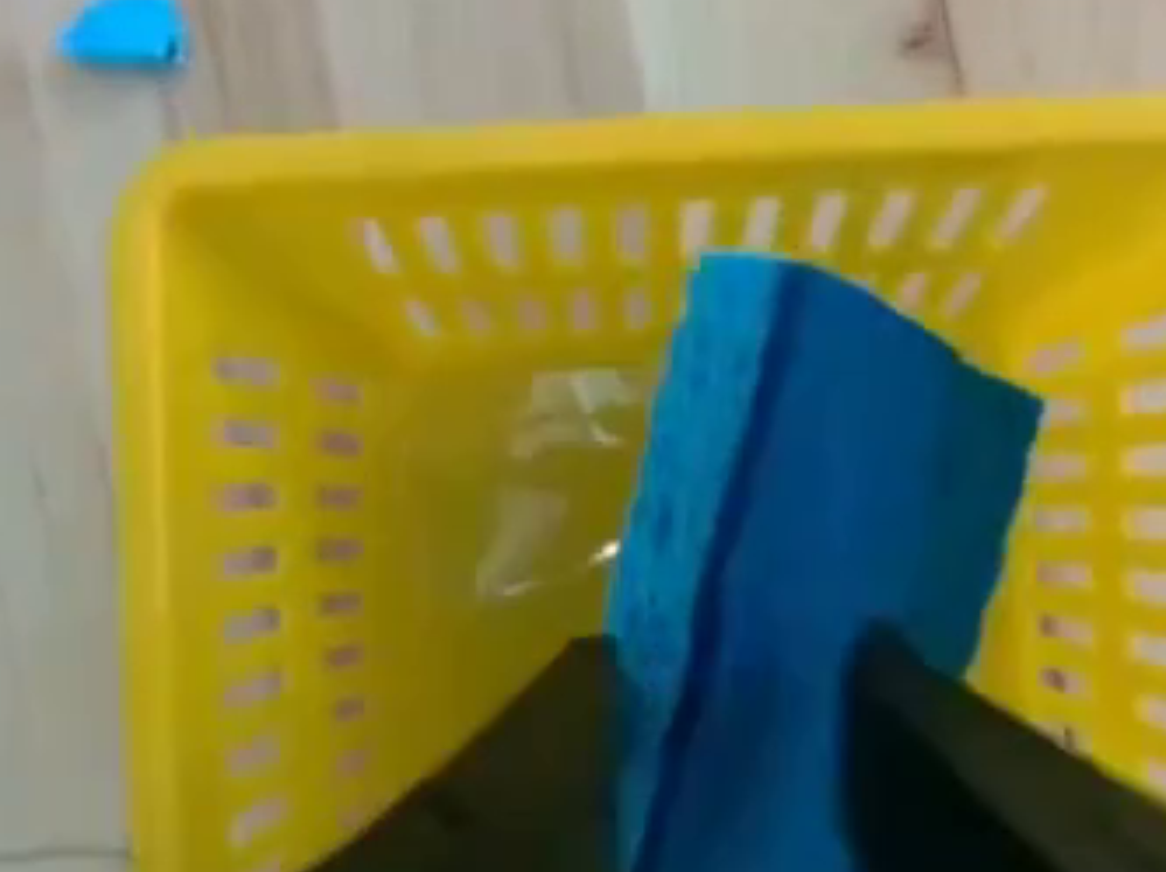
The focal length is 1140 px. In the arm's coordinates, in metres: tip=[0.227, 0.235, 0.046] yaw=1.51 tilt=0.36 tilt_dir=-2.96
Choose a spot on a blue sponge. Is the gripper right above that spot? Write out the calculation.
Blue sponge: pixel (758, 621)
Spot straight below the gripper: (750, 696)
Offset right in the picture ≈ 0.001 m
Offset up in the picture ≈ 0.008 m
Picture right, in the arm's axes = (cos(yaw), sin(yaw)) = (cos(1.51), sin(1.51)) = (0.061, 0.998)
Picture up, in the arm's axes = (-sin(yaw), cos(yaw)) = (-0.998, 0.061)
Move = offset right × picture right + offset up × picture up = 0.001 × (0.061, 0.998) + 0.008 × (-0.998, 0.061) = (-0.008, 0.001) m
Goal = tip + move = (0.227, 0.235) + (-0.008, 0.001) = (0.219, 0.236) m
Length of the move = √((-0.008)² + 0.001²) = 0.008 m
Lined up (within 0.02 m)? 0.008 < 0.02, so yes
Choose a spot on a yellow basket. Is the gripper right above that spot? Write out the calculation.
Yellow basket: pixel (243, 586)
Spot straight below the gripper: (750, 696)
Offset right in the picture ≈ -0.057 m
Offset up in the picture ≈ 0.009 m
Picture right, in the arm's axes = (cos(yaw), sin(yaw)) = (cos(1.51), sin(1.51)) = (0.061, 0.998)
Picture up, in the arm's axes = (-sin(yaw), cos(yaw)) = (-0.998, 0.061)
Move = offset right × picture right + offset up × picture up = -0.057 × (0.061, 0.998) + 0.009 × (-0.998, 0.061) = (-0.012, -0.056) m
Goal = tip + move = (0.227, 0.235) + (-0.012, -0.056) = (0.215, 0.179) m
Length of the move = √((-0.012)² + (-0.056)²) = 0.057 m
Lined up (within 0.02 m)? 0.057 ≥ 0.02, so no
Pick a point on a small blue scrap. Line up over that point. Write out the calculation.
Small blue scrap: pixel (124, 33)
Spot straight below the gripper: (750, 696)
Offset right in the picture ≈ -0.092 m
Offset up in the picture ≈ 0.087 m
Picture right, in the arm's axes = (cos(yaw), sin(yaw)) = (cos(1.51), sin(1.51)) = (0.061, 0.998)
Picture up, in the arm's axes = (-sin(yaw), cos(yaw)) = (-0.998, 0.061)
Move = offset right × picture right + offset up × picture up = -0.092 × (0.061, 0.998) + 0.087 × (-0.998, 0.061) = (-0.092, -0.087) m
Goal = tip + move = (0.227, 0.235) + (-0.092, -0.087) = (0.135, 0.148) m
Length of the move = √((-0.092)² + (-0.087)²) = 0.127 m
Lined up before the move (within 0.02 m)? 0.127 ≥ 0.02, so no
